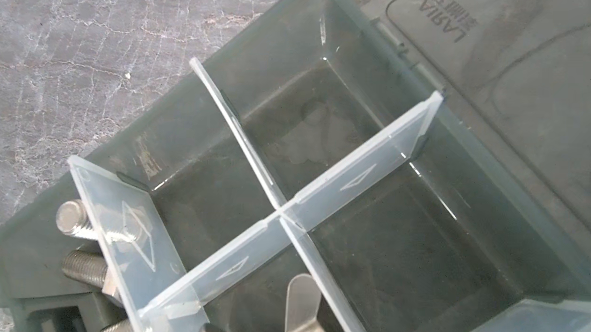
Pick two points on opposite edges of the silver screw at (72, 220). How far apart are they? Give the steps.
Actual span ≈ 1.6 cm
Edge pixels: (65, 202), (79, 237)
Apparent span = √((79 - 65)² + (237 - 202)²) = 38 px
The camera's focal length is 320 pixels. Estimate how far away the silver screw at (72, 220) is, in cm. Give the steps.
Distance = focal length · actual span / apparent span = 320 · 1.6 / 38 = 13.5 cm
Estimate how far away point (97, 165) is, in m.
0.150
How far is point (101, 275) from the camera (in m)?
0.166
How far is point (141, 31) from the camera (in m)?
0.222
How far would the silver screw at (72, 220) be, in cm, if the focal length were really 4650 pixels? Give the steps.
Distance = focal length · actual span / apparent span = 4650 · 1.6 / 38 = 195.8 cm
